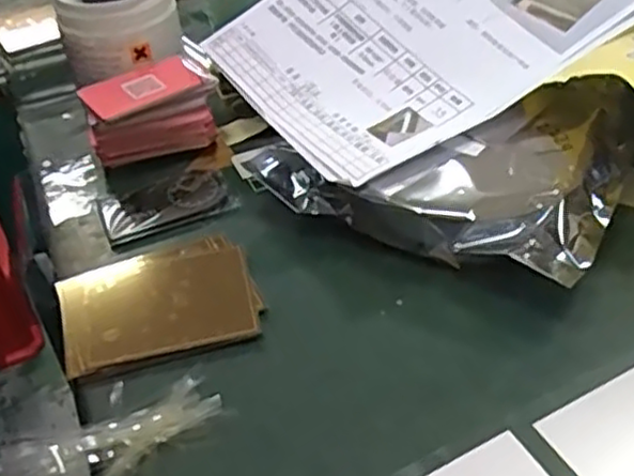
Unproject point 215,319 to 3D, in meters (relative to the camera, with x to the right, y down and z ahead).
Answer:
(-0.058, 0.047, 0.430)

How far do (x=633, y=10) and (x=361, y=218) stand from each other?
251 mm

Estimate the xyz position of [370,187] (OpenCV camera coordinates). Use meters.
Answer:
(0.033, -0.031, 0.454)

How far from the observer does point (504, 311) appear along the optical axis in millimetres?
429

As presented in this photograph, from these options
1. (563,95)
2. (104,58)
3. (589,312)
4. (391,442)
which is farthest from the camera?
(104,58)

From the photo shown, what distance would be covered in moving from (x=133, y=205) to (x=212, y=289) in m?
0.113

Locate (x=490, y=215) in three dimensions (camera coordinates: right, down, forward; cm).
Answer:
(10.3, -1.3, 44.0)

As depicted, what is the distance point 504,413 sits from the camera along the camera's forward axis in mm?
377

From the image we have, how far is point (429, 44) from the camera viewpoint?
53.0cm

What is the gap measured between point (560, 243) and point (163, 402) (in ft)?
0.795

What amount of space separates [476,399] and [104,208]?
29.3 cm

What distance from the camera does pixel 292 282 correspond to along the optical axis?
46.2 cm

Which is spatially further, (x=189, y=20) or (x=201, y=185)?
(x=189, y=20)

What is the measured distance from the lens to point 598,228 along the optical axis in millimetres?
443

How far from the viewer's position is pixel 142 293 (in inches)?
18.00

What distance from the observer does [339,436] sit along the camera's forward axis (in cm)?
37.4

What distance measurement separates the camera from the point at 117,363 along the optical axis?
1.388 ft

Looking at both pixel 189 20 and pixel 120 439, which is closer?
pixel 120 439

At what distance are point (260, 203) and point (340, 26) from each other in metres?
0.152

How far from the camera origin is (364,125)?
49.6 cm

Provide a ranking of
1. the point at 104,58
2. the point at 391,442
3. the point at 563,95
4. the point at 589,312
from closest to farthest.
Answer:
1. the point at 391,442
2. the point at 589,312
3. the point at 563,95
4. the point at 104,58

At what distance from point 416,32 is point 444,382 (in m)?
0.267

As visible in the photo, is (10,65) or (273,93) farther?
(10,65)
